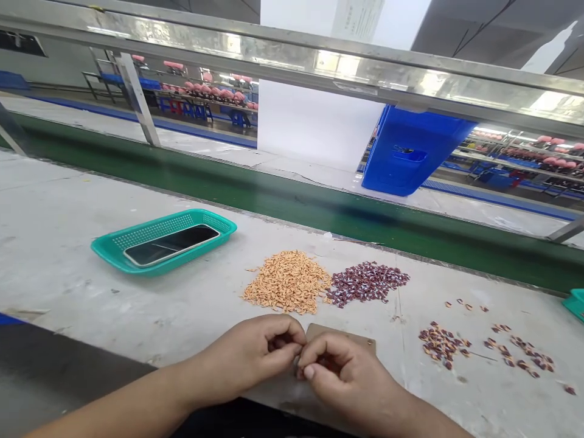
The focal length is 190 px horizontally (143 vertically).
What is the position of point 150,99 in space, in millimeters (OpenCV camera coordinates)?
(-3093, -3529, 4800)

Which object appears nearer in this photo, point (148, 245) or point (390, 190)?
point (390, 190)

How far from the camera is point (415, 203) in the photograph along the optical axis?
0.88 metres

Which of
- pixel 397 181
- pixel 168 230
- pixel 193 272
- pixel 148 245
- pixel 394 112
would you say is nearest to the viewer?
pixel 193 272

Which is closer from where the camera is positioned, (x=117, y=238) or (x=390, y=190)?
(x=117, y=238)

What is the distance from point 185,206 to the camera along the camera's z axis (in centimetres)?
61.3

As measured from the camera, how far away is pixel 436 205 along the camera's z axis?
876mm

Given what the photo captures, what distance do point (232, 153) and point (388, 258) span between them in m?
1.09

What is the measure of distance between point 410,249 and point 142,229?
26.55 inches

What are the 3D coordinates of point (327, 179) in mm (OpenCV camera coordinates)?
(185, -267, 980)

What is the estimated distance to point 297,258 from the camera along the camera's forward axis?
440 millimetres

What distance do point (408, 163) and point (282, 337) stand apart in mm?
939

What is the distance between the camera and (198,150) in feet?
3.70

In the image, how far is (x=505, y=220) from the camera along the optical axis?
0.85 metres

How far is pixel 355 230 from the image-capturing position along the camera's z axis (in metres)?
0.59

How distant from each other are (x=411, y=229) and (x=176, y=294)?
0.70 m

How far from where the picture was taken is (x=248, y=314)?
0.34m

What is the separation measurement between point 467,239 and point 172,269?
90.8 centimetres

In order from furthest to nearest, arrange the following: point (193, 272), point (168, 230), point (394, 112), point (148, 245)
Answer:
point (148, 245) > point (394, 112) > point (168, 230) > point (193, 272)

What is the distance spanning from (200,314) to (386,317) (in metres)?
0.33

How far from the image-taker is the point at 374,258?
487 mm

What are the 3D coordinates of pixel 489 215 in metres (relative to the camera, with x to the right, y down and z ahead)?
(1.049, -0.028, 0.886)

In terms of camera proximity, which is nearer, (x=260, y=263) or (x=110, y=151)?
(x=260, y=263)
